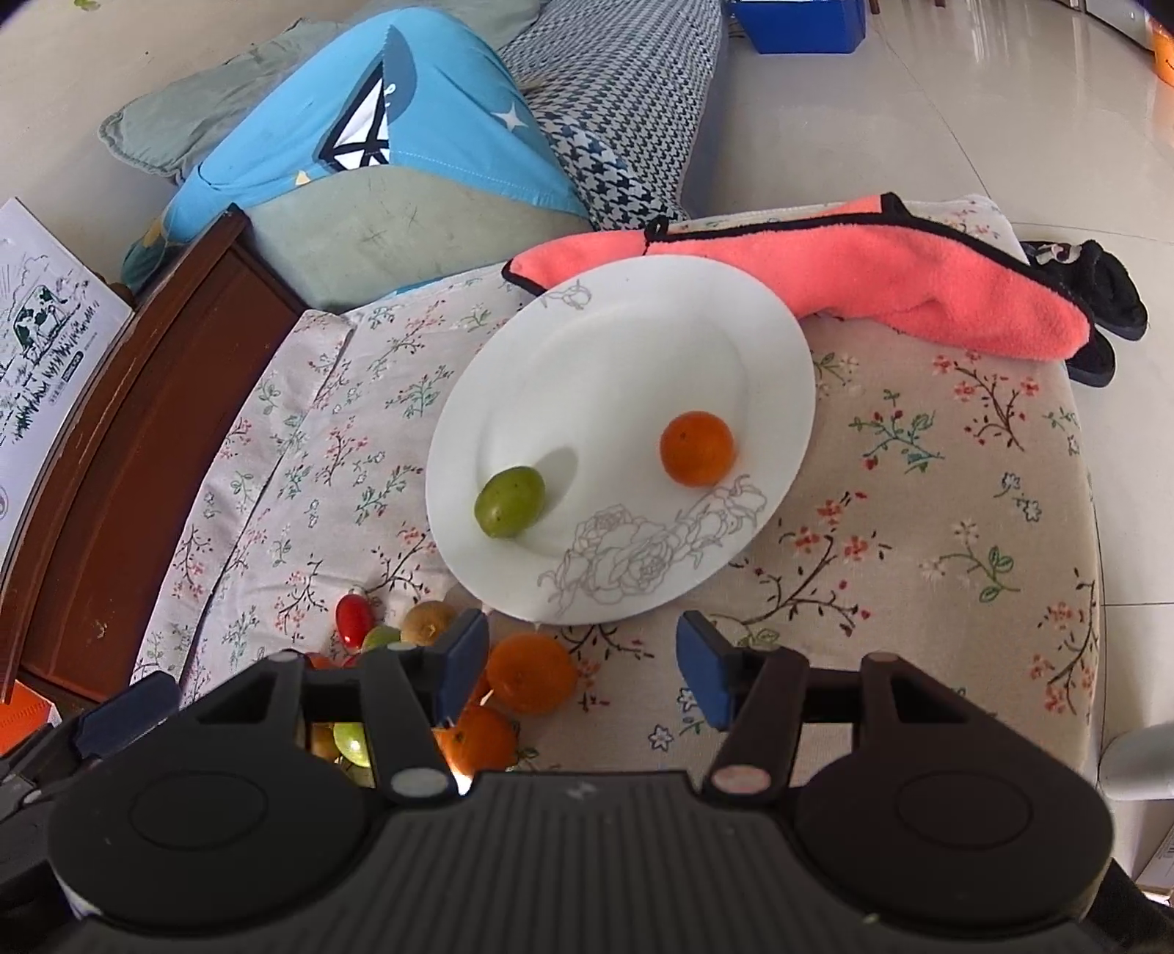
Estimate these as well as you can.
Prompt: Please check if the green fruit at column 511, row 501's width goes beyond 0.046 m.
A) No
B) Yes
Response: A) No

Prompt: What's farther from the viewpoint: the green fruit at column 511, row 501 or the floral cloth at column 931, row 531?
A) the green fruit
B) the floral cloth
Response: A) the green fruit

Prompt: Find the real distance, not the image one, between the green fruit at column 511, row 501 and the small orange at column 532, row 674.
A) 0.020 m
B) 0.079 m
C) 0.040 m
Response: B) 0.079 m

